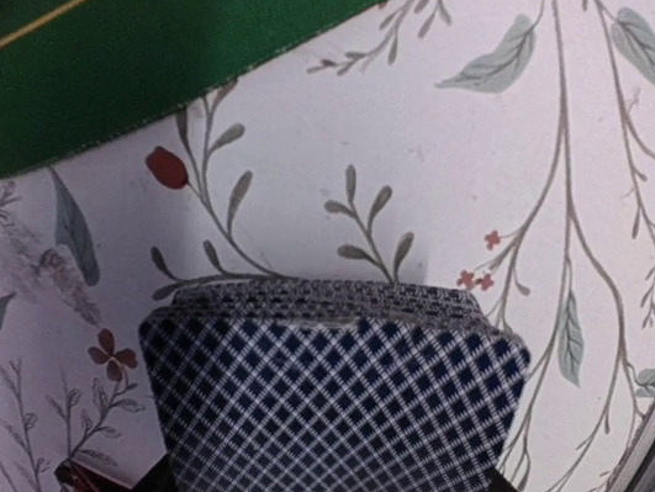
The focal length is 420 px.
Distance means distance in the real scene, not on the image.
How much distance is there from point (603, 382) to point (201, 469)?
0.365 feet

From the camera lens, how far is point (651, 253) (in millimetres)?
92

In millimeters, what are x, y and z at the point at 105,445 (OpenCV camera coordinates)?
(-70, 63, 111)

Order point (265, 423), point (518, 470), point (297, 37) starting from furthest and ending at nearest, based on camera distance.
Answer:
point (518, 470), point (297, 37), point (265, 423)

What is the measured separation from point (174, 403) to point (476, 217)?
73mm

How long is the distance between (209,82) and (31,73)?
49 millimetres

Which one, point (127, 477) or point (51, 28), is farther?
point (127, 477)

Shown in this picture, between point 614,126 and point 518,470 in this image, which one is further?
point 518,470

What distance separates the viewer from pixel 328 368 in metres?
0.057

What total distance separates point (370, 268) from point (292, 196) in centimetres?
2.4

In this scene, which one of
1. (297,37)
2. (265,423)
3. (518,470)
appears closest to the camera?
(265,423)

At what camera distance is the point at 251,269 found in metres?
0.095

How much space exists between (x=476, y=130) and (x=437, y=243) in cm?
2.7

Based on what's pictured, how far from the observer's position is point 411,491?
0.207 ft

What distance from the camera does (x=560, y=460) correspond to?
0.361ft

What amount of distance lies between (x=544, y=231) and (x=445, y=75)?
43 millimetres

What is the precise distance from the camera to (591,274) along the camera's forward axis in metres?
0.094

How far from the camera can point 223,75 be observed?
8.3cm

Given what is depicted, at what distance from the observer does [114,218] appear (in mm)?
92

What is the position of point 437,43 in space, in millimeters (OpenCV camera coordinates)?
(24, -43, 81)

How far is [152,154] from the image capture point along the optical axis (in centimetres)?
8.8

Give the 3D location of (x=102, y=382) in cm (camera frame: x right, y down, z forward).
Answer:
(-6.4, 3.9, 10.4)

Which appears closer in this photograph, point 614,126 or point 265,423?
point 265,423
